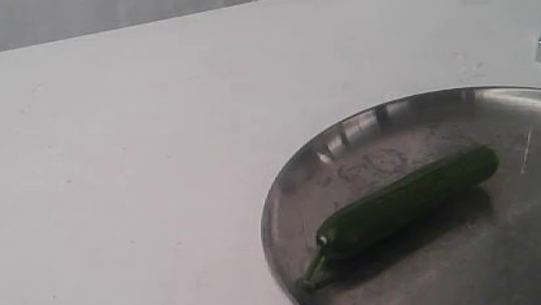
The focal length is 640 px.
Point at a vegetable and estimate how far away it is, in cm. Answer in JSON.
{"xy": [352, 230], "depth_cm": 29.5}
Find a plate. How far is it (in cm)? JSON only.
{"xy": [505, 303], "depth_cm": 27.6}
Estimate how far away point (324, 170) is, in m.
0.374
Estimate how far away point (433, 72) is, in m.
0.453
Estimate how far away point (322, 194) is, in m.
0.357
